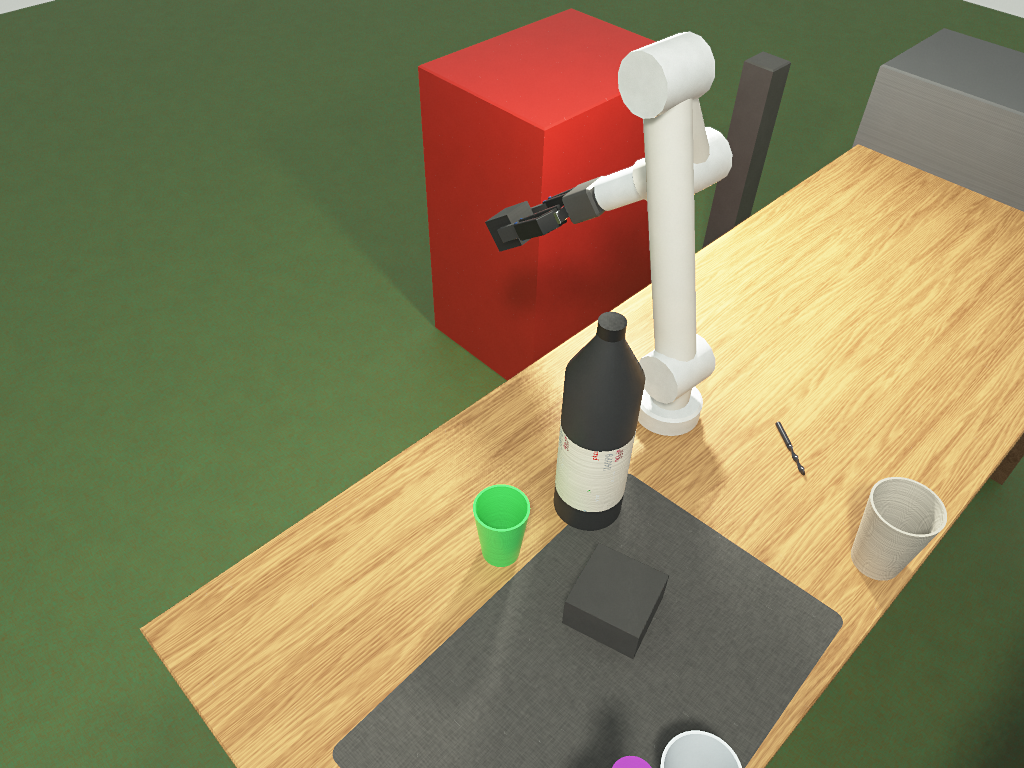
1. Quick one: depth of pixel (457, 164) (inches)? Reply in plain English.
The estimated depth of pixel (457, 164) from the camera is 76.1 in.
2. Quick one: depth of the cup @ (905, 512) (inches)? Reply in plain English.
From the look of it, the cup @ (905, 512) is 38.2 in from the camera.
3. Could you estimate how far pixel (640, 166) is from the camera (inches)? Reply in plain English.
The camera sees pixel (640, 166) at a depth of 41.5 in.
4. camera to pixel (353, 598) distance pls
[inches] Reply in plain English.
The estimated depth of pixel (353, 598) from the camera is 37.4 in.
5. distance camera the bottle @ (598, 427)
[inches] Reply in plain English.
The camera sees the bottle @ (598, 427) at a depth of 34.8 in.
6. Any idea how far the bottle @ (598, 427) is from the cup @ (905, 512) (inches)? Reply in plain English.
The distance from the bottle @ (598, 427) to the cup @ (905, 512) is 15.8 in.
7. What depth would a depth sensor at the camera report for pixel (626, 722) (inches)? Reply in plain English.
From the viewpoint of this photo, pixel (626, 722) is 33.6 in away.
